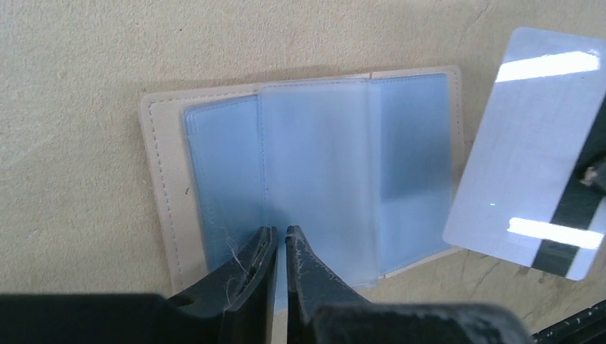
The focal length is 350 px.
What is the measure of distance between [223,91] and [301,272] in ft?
0.27

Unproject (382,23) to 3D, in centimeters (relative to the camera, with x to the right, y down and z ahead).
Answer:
(3.8, -7.1, 16.8)

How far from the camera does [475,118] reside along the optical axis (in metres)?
0.20

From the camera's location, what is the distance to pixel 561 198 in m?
0.13

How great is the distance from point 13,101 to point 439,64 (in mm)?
185

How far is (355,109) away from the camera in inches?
6.38

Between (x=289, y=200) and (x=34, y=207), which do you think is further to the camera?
(x=289, y=200)

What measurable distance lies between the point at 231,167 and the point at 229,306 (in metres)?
0.09

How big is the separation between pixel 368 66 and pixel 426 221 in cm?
8.9

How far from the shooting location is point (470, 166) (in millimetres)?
137

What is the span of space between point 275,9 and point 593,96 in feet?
0.40

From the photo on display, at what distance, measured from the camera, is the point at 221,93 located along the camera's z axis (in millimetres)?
141

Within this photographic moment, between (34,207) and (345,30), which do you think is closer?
(34,207)

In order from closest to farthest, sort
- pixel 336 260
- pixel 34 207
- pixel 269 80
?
pixel 34 207, pixel 269 80, pixel 336 260

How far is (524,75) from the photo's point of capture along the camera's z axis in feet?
0.41

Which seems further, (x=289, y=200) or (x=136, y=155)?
(x=289, y=200)

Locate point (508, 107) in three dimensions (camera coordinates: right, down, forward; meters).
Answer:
(0.075, -0.024, 0.129)

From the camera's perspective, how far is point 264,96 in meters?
0.15

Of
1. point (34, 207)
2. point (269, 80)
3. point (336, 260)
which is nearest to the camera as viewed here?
point (34, 207)

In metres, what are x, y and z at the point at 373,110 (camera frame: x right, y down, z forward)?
(0.034, -0.029, 0.167)

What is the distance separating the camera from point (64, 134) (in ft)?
0.40

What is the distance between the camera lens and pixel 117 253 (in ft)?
0.43

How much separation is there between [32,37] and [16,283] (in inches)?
3.33
